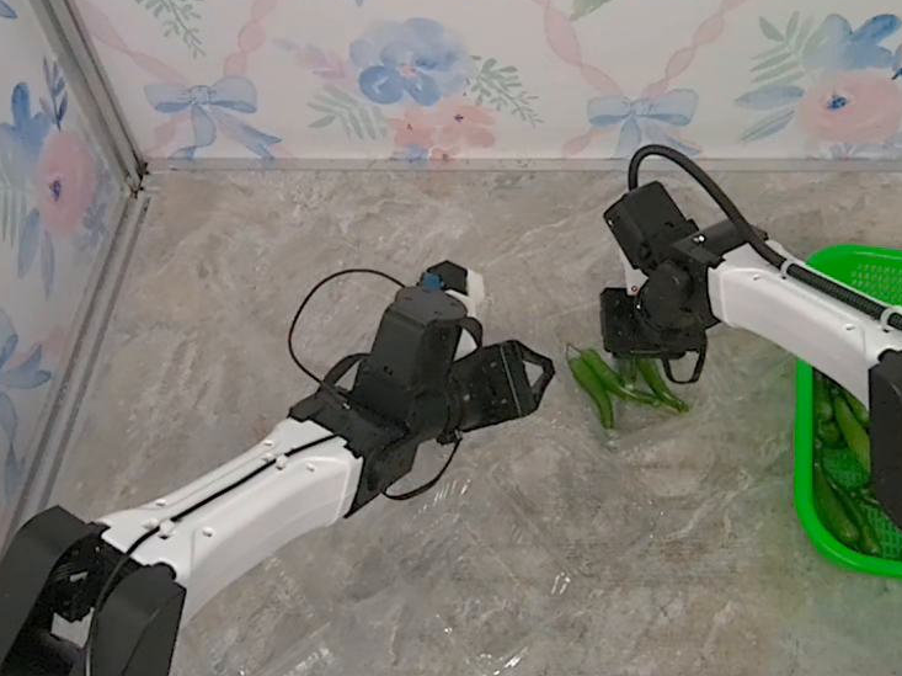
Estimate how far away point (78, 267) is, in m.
1.159
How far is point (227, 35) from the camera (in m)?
1.111
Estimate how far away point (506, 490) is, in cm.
94.6
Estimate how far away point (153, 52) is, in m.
1.125
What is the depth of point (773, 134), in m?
1.236
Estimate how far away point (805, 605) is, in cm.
87.4
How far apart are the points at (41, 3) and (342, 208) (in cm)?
41.1
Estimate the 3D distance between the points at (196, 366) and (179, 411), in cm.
5.7
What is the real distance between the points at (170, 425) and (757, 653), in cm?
63.8
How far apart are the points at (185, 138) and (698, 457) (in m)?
0.784
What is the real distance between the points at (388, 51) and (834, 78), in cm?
56.1
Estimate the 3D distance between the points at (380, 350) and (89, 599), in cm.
25.6
